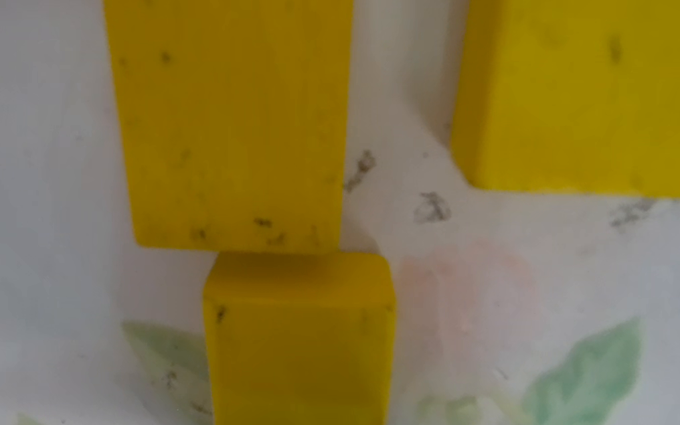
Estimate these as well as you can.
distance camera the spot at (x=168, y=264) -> 0.080 metres
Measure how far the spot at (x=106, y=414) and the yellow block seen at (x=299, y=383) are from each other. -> 0.052 metres
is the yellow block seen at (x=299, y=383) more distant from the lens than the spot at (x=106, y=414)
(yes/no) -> No
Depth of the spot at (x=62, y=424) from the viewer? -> 0.095 metres
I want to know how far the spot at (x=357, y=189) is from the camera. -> 0.075 metres
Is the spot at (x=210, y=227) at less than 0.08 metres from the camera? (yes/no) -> Yes
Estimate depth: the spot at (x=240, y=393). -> 0.073 metres
